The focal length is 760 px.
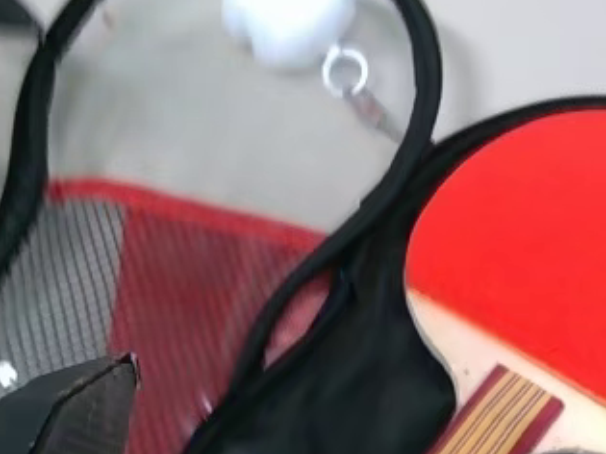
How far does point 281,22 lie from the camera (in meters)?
0.341

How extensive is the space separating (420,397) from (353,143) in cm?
12.4

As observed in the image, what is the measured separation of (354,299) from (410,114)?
93 millimetres

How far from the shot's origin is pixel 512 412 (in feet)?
0.781

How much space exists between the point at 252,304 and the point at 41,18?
182 mm

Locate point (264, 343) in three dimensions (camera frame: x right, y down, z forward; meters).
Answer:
(-0.013, 0.040, 0.261)

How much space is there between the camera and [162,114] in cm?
33.9

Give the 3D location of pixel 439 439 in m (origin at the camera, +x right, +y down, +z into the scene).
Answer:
(0.043, 0.067, 0.235)

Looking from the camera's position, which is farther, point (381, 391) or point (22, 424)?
point (381, 391)

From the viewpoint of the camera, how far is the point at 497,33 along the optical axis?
1.215ft

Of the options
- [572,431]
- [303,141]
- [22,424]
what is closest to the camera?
[22,424]

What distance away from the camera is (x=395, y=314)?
0.873ft

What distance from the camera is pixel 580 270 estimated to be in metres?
0.271

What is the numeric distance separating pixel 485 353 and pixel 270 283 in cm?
8.1

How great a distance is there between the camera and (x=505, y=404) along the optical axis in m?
0.240

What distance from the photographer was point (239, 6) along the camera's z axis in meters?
0.348

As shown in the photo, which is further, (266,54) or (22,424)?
(266,54)

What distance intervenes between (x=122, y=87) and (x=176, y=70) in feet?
0.084

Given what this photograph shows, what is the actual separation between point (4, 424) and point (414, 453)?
0.597 ft

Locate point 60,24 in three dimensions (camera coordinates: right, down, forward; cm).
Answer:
(-10.5, -8.7, 33.9)

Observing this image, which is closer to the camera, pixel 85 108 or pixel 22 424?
pixel 22 424

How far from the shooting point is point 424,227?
0.282m

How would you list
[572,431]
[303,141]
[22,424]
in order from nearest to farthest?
[22,424] < [572,431] < [303,141]
